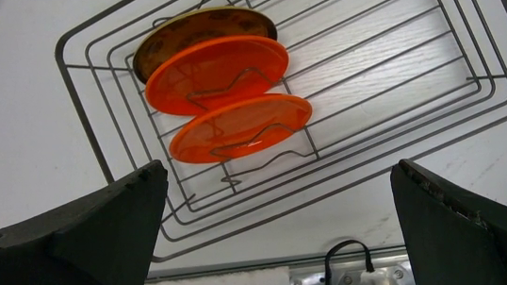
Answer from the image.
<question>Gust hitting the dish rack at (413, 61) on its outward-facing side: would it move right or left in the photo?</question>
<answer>left</answer>
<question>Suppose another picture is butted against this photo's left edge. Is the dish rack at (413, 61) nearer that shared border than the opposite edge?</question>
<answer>no</answer>
